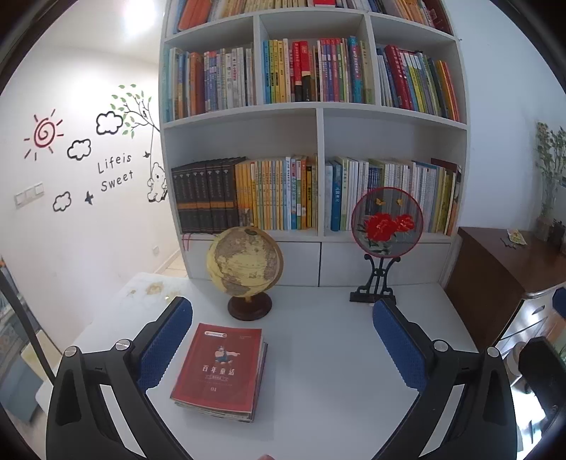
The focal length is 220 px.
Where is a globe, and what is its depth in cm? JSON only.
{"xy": [246, 264], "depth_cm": 50.5}
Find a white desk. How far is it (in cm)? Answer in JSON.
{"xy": [329, 372], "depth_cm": 42.9}
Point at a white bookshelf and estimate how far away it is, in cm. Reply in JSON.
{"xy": [318, 117], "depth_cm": 51.2}
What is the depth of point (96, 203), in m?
1.229
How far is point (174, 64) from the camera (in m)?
0.478
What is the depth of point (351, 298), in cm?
65.3
